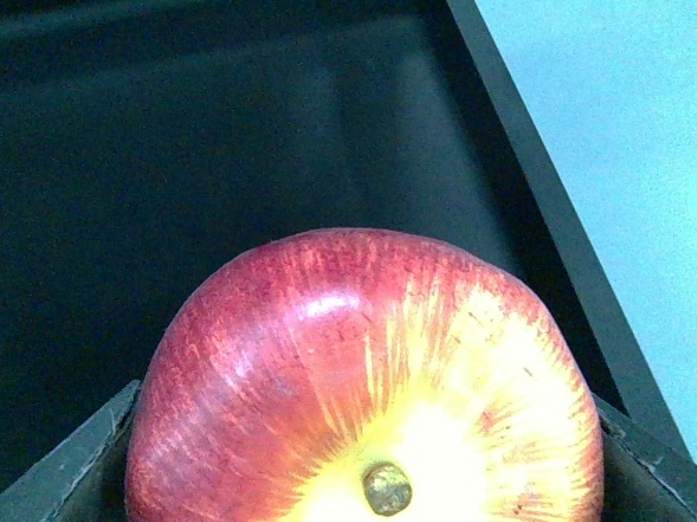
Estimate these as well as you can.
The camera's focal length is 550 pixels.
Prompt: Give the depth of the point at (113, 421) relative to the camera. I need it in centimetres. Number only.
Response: 8

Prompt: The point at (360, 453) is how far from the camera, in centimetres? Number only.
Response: 7

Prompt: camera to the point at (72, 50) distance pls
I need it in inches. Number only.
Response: 23

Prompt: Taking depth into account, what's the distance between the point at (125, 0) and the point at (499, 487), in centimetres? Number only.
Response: 65

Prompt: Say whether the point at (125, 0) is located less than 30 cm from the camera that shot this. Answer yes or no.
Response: No.

